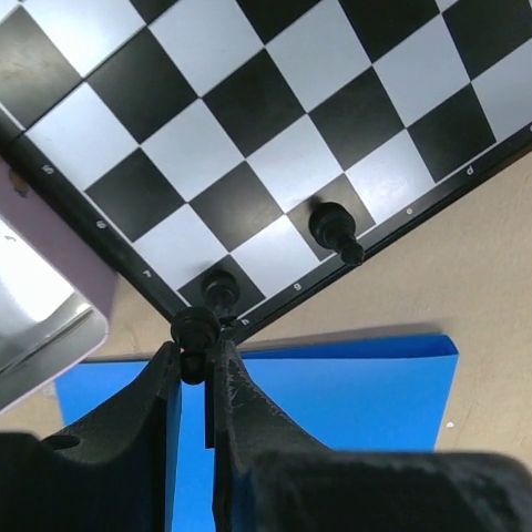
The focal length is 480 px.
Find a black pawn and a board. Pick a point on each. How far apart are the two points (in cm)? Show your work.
Black pawn: at (333, 227), depth ≈ 21.0 cm
Board: at (190, 116), depth ≈ 19.3 cm
Offset across the image ≈ 7.5 cm
Depth offset = 21.0 − 19.3 = 1.7 cm
Total distance = √(offset across the image² + depth offset²) = √(7.5² + 1.7²) = 7.7 cm
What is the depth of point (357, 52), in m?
0.19
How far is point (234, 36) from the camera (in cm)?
18.1
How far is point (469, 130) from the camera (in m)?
0.21
